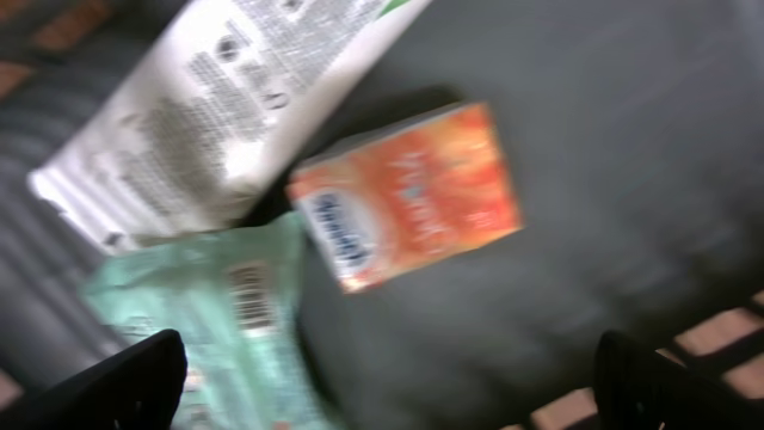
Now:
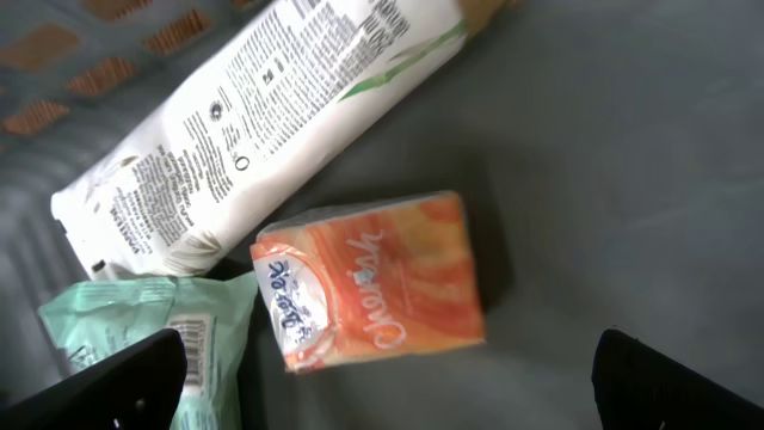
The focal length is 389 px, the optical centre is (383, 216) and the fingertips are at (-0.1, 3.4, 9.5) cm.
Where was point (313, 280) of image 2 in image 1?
[362, 206]
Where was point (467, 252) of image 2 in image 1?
[501, 153]
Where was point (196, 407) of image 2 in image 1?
[271, 344]
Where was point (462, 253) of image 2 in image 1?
[497, 155]
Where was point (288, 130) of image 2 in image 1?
[327, 58]
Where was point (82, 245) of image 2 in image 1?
[88, 221]
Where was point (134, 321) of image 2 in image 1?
[185, 282]
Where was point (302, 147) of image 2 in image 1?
[341, 74]
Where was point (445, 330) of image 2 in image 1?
[489, 225]
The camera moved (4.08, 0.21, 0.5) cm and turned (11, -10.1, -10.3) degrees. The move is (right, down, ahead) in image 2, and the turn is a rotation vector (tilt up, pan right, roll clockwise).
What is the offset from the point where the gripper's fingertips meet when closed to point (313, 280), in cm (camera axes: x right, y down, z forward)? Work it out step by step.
In image 1: (362, 206)
Lens distortion: small
With the camera's turn undone = (362, 206) rotated by (-11, 10.1, 10.3) degrees = (426, 284)
Shift in x = 426 - 313 = 113 px
Pixels from centre = 426 - 383 = 43 px
Depth = (focal length × move right - pixels from centre × move ahead) / shift = (389 × 4.08 - 43 × 0.5) / 113 = (1587.12 - 21.5) / 113 = 1565.62 / 113 = 13.9 cm
Right of the camera = (x - centre x) × depth / focal length = (313 - 383) × 13.9 / 389 = -2.5 cm
Down from the camera = (y - centre y) × depth / focal length = (280 - 216) × 13.9 / 389 = 2.3 cm
From the fingertips = (right, down, depth) - fingertips = (-2.5, 2.3, 13.9) - (-0.1, 3.4, 9.5) = (-2.4, -1.1, 4.4) cm
Between the fingers? no
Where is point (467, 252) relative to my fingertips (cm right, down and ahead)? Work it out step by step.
In image 1: (501, 153)
Lens distortion: small
With the camera's turn undone = (501, 153) rotated by (-11, 10.1, 10.3) degrees = (583, 256)
Shift in x = 583 - 467 = 116 px
Pixels from centre = 583 - 383 = 200 px
Depth = (focal length × move right - pixels from centre × move ahead) / shift = (389 × 4.08 - 200 × 0.5) / 116 = (1587.12 - 100) / 116 = 1487.12 / 116 = 12.8 cm
Right of the camera = (x - centre x) × depth / focal length = (467 - 383) × 12.8 / 389 = 2.8 cm
Down from the camera = (y - centre y) × depth / focal length = (252 - 216) × 12.8 / 389 = 1.2 cm
From the fingertips = (right, down, depth) - fingertips = (2.8, 1.2, 12.8) - (-0.1, 3.4, 9.5) = (2.9, -2.2, 3.3) cm
Between the fingers? no
